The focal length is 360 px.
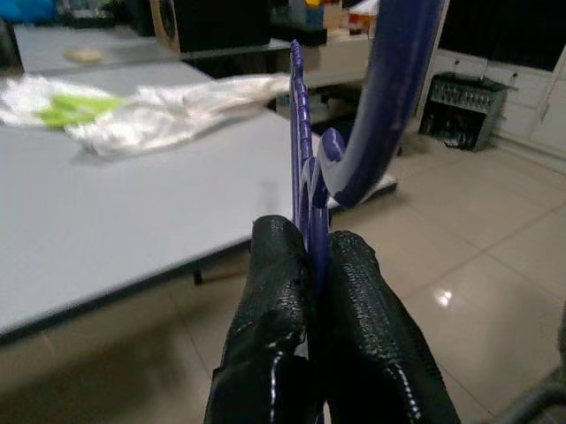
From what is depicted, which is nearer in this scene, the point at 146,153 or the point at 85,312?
the point at 85,312

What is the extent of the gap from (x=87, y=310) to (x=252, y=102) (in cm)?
40.1

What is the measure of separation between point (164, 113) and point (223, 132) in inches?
3.24

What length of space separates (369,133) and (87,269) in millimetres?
290

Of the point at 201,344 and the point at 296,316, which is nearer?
the point at 296,316

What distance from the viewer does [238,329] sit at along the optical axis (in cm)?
6.1

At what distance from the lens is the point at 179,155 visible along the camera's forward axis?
452 millimetres

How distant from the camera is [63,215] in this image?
34.3 centimetres

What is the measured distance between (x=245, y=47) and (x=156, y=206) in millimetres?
758

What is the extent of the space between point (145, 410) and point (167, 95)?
75.3 centimetres

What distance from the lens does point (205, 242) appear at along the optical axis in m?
0.31

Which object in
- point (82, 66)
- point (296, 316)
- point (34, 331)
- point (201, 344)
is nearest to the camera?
point (296, 316)

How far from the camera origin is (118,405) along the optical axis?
868 millimetres

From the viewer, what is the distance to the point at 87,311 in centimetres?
25.8

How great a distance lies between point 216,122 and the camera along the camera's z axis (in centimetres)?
51.8

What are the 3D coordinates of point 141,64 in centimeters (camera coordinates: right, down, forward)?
(-32.7, -33.3, 83.0)

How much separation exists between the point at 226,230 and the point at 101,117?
0.28m

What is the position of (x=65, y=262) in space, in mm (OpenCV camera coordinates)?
(-175, 43, 289)

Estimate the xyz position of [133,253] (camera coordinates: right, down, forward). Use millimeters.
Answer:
(-124, 37, 299)

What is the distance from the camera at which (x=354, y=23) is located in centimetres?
118.9

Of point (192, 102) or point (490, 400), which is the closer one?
point (192, 102)

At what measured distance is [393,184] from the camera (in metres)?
0.41

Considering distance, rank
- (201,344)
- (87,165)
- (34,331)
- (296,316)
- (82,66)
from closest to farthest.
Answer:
(296,316) → (34,331) → (87,165) → (82,66) → (201,344)
